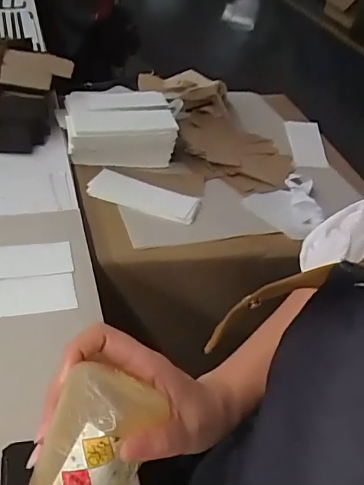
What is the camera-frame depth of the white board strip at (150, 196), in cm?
66.1
